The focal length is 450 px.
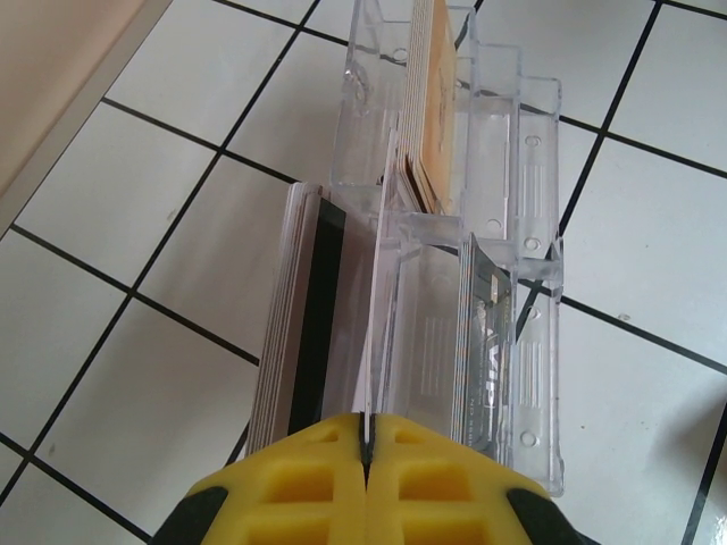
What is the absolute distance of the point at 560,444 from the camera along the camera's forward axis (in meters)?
0.21

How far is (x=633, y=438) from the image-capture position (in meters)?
0.21

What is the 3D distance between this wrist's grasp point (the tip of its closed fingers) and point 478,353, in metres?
0.08

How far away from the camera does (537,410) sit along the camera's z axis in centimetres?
21.5

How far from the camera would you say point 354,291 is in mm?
141

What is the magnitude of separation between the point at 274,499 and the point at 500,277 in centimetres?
14.5

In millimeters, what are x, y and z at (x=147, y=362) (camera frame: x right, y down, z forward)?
(-117, 48, 244)

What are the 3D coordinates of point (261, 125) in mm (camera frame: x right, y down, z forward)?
(-61, -92, 277)

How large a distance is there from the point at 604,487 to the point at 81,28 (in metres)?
0.41

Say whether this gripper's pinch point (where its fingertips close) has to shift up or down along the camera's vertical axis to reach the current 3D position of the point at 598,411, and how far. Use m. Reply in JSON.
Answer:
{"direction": "down", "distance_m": 0.031}

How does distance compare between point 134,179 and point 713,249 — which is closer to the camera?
point 713,249

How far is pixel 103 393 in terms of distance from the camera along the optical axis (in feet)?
0.79

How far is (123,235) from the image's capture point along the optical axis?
0.876ft

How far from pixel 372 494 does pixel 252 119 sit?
10.26 inches

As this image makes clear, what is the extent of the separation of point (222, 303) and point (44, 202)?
0.14 metres

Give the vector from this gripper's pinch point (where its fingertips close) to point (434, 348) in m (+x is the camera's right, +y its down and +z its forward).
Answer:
(0.024, -0.009, 0.063)

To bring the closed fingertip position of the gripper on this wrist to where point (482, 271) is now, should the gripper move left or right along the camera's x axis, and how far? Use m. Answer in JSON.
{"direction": "right", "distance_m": 0.045}

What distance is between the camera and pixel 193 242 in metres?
0.26

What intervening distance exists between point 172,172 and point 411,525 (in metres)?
0.27

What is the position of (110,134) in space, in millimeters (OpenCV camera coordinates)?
(-162, -91, 288)

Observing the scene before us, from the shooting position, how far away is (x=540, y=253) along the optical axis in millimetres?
235

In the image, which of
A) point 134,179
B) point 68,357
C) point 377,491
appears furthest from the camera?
point 134,179

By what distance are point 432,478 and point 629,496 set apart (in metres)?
0.18

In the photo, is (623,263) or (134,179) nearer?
(623,263)

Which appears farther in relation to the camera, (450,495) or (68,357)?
(68,357)

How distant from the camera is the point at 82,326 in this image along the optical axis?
0.25 metres

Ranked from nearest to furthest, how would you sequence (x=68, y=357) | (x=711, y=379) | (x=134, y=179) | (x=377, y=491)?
(x=377, y=491) < (x=711, y=379) < (x=68, y=357) < (x=134, y=179)
